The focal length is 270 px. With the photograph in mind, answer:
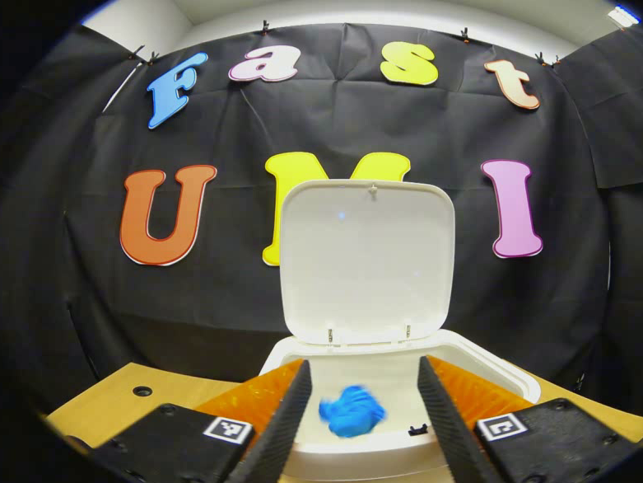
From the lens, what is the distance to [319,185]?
0.833ft

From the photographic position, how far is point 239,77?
0.628m

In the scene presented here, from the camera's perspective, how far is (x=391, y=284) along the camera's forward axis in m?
0.265

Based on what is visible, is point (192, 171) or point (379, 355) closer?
point (379, 355)

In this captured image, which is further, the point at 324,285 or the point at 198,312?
the point at 198,312

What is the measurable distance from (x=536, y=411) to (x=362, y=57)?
0.920 meters

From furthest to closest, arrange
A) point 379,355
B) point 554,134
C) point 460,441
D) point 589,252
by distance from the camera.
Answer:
point 554,134 > point 589,252 > point 379,355 > point 460,441

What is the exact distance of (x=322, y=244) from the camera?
26.3 cm

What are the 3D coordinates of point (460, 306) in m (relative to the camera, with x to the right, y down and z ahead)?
(0.330, 0.178, 0.550)

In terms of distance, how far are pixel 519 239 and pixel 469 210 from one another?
16.1 cm

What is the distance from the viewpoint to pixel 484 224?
0.537 metres

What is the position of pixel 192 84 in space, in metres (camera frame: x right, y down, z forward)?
(-0.448, -0.566, 0.626)

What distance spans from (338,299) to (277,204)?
14.58 inches

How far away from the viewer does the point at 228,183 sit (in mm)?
590

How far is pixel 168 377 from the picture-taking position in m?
0.491

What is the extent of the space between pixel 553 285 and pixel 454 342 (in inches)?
21.77

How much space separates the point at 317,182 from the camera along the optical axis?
253 mm
